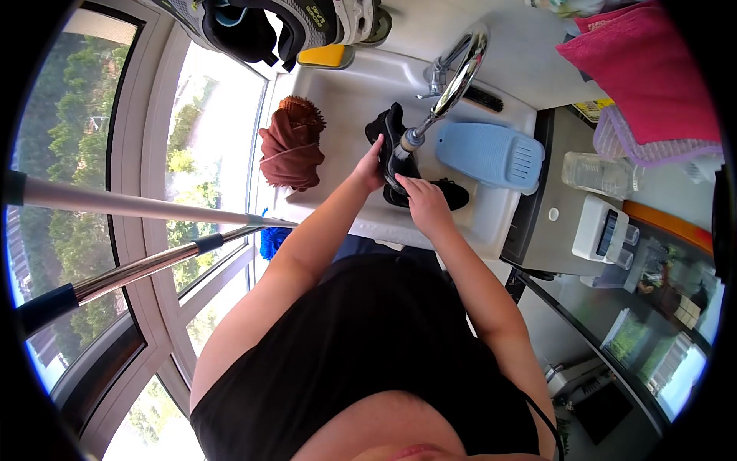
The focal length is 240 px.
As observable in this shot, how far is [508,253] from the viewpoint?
688 mm

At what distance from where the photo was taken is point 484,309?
378 mm

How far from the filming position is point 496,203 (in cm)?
64.5

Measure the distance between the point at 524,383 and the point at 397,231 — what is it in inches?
18.94

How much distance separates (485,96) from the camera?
1.646 feet

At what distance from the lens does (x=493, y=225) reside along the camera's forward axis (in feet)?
2.06

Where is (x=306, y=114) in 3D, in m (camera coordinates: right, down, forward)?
(-0.160, -0.279, 0.540)

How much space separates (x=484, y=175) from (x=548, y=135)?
25.7 centimetres

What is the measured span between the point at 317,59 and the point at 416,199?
403 millimetres

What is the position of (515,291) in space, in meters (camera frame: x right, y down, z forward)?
(1.159, 0.536, 1.567)

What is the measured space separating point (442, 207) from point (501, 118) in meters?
0.37

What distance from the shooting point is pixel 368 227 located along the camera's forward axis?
0.62 meters

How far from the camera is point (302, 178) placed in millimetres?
573

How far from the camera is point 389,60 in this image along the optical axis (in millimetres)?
496

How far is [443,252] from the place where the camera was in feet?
1.48

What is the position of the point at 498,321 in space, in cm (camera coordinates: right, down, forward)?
(23.0, 17.4, 35.2)

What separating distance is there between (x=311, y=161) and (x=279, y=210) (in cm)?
15.5

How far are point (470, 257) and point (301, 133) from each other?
48.0 centimetres
